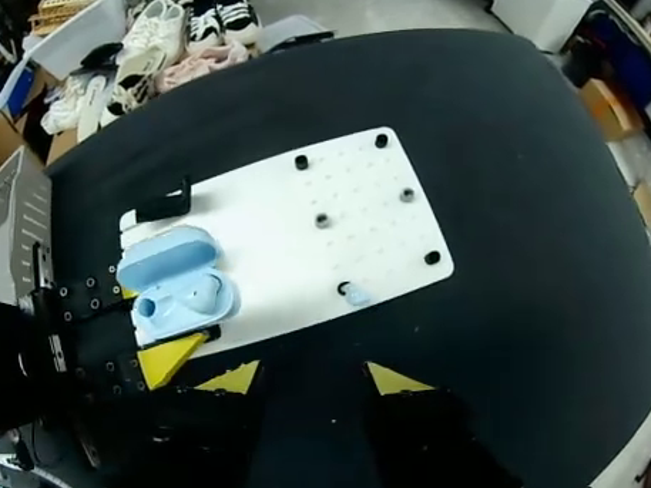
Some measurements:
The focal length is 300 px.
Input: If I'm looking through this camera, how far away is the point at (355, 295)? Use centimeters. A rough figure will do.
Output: It's about 24 centimeters away.
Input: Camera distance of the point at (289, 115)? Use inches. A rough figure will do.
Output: 12 inches, roughly.
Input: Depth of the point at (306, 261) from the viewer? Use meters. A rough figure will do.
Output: Maybe 0.25 meters.
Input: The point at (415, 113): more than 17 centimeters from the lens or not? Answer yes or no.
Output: yes
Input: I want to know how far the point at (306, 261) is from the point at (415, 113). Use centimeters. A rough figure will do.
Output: Estimated: 20 centimeters.
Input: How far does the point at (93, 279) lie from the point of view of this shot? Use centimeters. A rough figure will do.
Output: The point at (93, 279) sits about 12 centimeters away.
